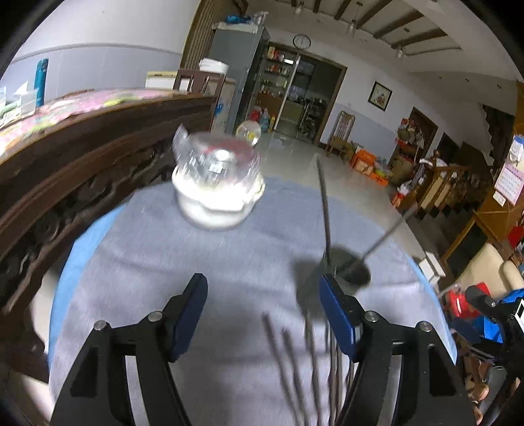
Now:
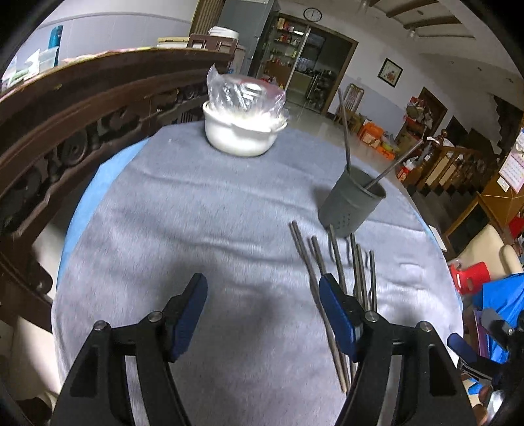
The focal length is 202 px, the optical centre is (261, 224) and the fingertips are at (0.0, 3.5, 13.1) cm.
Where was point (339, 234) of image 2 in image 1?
[318, 318]
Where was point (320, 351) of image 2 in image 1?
out of view
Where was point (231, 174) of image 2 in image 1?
[203, 255]
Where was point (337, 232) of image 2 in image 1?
[315, 318]
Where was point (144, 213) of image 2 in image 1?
[117, 305]
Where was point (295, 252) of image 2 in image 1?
[266, 349]
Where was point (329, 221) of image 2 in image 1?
[307, 306]
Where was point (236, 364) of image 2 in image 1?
out of view
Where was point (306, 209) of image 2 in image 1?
[283, 292]
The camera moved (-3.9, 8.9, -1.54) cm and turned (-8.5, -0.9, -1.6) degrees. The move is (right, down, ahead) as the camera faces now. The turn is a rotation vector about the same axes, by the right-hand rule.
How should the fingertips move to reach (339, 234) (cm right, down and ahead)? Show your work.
In image 1: (318, 318)
Lens distortion: too large to triangulate
Depth by eye ≈ 31.2 cm
Right of the camera ≈ 12.8 cm
Down from the camera ≈ 1.5 cm
From the fingertips = (right, down, depth) - fingertips = (12.8, 1.5, 31.2) - (0.0, 3.5, 13.1) = (12.8, -2.0, 18.1) cm
Between the fingers? no
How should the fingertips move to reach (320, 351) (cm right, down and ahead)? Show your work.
In image 1: out of view, so can't triangulate
Depth by eye ≈ 18.6 cm
Right of the camera ≈ 6.6 cm
Down from the camera ≈ 14.1 cm
From the fingertips = (right, down, depth) - fingertips = (6.6, 14.1, 18.6) - (0.0, 3.5, 13.1) = (6.6, 10.6, 5.5) cm
Between the fingers? no
